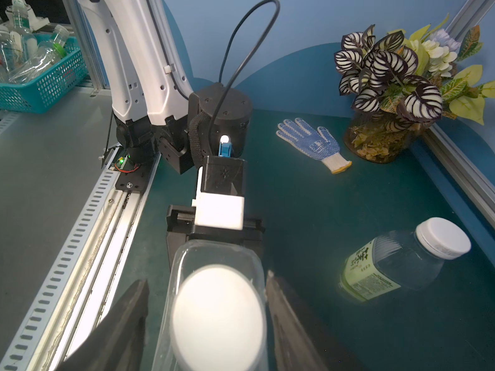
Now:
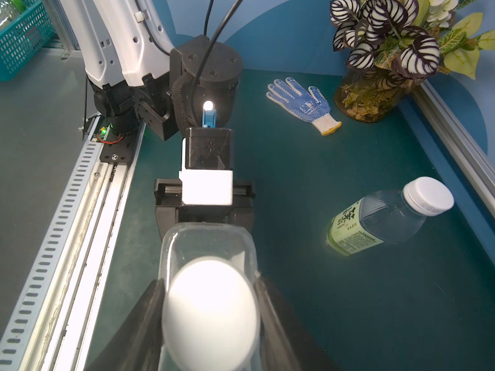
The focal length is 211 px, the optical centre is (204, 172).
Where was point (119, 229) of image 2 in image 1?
[127, 257]
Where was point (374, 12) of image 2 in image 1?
[375, 63]
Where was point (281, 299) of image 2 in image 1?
on the gripper
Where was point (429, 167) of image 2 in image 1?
[448, 211]
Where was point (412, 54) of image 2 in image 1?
[416, 99]
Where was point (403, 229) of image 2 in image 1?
[420, 272]
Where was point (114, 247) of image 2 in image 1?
[121, 275]
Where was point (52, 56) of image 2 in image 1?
[82, 93]
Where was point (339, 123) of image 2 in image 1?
[349, 162]
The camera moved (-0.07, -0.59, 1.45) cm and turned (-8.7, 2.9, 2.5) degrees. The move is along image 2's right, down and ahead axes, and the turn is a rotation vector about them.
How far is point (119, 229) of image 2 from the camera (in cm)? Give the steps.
Match in image 1: (127, 257)
Lens distortion: small, but non-square pixels can throw off triangulation
Depth ≈ 40.6 cm
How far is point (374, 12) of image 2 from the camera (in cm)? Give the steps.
Match in image 1: (375, 63)
Lens distortion: small, but non-square pixels can throw off triangulation
Depth ≈ 38.6 cm
